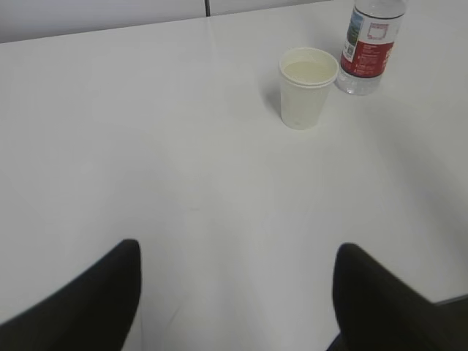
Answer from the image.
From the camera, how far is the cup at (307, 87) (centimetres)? 41.6
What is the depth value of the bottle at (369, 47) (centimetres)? 47.4
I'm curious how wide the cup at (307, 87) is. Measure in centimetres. 6.1
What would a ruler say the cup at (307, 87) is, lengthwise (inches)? 3.9
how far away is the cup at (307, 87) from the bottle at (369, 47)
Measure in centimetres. 12.6
